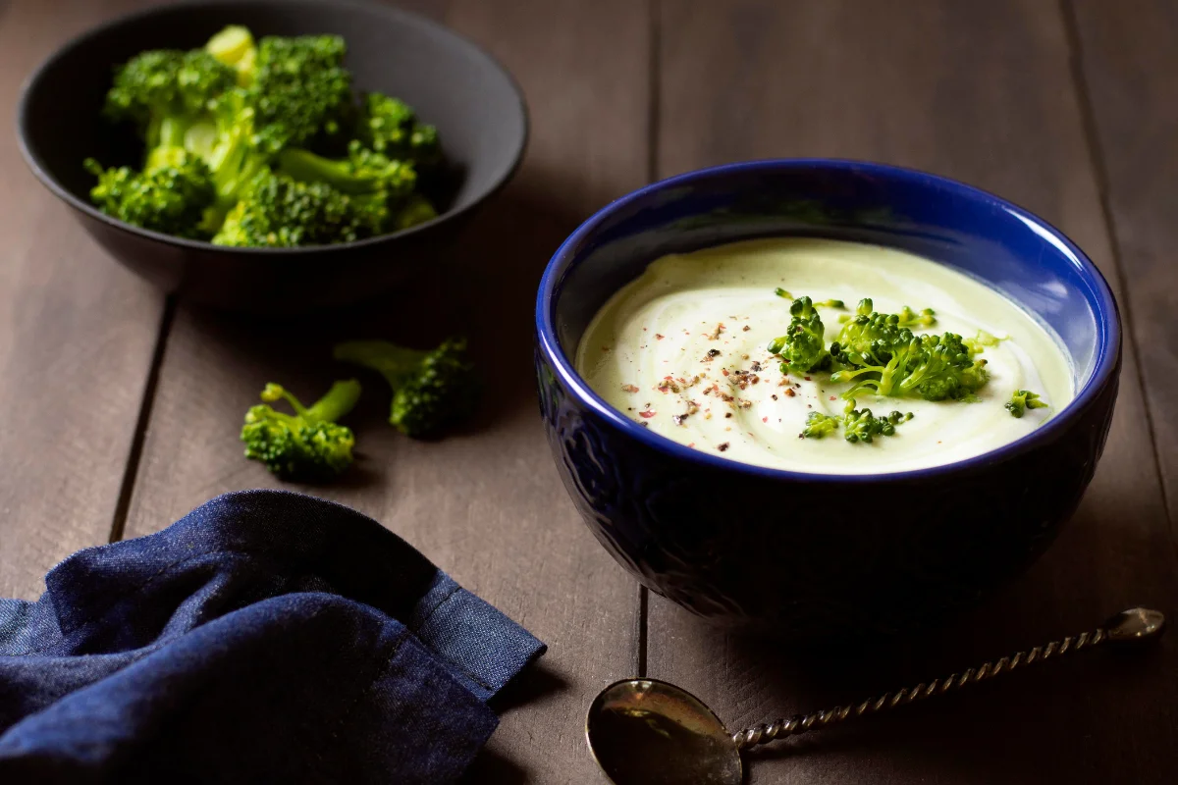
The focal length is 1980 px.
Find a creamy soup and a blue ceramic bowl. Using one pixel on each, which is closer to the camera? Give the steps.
Creamy soup: pixel (760, 407), depth ≈ 48.7 cm
Blue ceramic bowl: pixel (734, 503), depth ≈ 44.1 cm
Comparison: 44.1 < 48.7
Closer to the camera: blue ceramic bowl
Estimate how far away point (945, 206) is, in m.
0.53
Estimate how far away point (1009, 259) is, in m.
0.52
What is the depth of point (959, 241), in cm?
52.9
